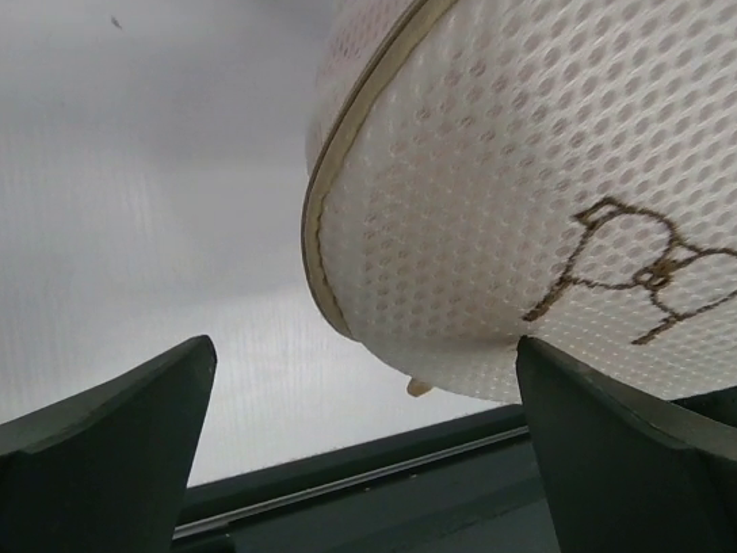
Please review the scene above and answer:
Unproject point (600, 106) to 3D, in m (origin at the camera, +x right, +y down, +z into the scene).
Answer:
(0.046, -0.033, 0.104)

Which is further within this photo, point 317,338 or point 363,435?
point 363,435

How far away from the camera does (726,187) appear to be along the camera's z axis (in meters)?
0.12

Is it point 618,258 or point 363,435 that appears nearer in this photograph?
point 618,258

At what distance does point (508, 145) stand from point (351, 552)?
36.6 cm

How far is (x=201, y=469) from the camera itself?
33.3 cm

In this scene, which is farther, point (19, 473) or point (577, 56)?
point (577, 56)

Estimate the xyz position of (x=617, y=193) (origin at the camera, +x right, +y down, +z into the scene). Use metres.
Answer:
(0.055, -0.018, 0.116)

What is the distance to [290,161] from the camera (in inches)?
12.94

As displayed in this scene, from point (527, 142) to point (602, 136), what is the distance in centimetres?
1.5

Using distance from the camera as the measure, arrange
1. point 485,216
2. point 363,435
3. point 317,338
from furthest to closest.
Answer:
point 363,435 → point 317,338 → point 485,216

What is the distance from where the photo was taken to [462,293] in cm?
13.8

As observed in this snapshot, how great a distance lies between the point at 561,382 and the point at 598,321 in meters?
0.04

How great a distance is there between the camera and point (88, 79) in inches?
10.80

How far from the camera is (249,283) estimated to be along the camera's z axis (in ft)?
1.08

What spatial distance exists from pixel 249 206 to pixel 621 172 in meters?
0.24

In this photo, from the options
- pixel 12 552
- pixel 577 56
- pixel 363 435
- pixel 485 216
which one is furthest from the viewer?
pixel 363 435

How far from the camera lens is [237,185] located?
0.32 metres

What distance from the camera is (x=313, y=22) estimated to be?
322mm

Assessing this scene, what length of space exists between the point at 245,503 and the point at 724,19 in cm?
35.4

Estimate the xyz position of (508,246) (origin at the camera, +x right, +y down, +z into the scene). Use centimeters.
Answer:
(3.3, -0.7, 12.7)

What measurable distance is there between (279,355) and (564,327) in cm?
23.3

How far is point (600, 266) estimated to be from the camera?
0.13 m
